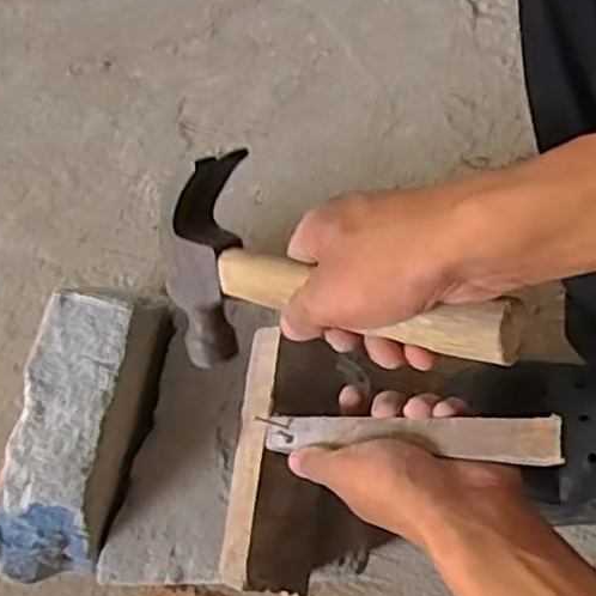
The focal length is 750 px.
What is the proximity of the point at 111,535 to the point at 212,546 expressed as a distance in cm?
7.1

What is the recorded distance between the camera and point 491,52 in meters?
0.67

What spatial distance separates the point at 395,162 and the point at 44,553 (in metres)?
0.41

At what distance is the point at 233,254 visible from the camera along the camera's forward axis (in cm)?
41.1

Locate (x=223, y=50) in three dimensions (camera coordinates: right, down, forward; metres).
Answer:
(-0.067, -0.221, 0.672)

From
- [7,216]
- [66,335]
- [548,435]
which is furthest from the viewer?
[7,216]

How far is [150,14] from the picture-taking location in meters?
0.68

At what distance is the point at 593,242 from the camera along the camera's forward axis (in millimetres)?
277

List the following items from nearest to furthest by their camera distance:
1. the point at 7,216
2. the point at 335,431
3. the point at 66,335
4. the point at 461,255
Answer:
the point at 461,255 < the point at 335,431 < the point at 66,335 < the point at 7,216

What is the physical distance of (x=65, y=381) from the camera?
1.616 ft

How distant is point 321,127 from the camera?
0.66m

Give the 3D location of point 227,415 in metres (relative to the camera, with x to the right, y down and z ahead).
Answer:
(-0.050, 0.085, 0.542)

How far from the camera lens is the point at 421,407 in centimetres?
40.1

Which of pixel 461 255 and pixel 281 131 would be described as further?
pixel 281 131

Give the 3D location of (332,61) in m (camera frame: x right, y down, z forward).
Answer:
(0.030, -0.210, 0.669)

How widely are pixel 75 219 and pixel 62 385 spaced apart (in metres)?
0.20

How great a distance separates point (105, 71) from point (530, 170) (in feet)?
1.62

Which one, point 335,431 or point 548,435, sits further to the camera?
point 335,431

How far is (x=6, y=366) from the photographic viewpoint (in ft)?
2.03

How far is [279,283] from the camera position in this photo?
383 millimetres

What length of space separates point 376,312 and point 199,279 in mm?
147

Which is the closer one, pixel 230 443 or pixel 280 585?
pixel 280 585

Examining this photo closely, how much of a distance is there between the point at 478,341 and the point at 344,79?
16.18 inches
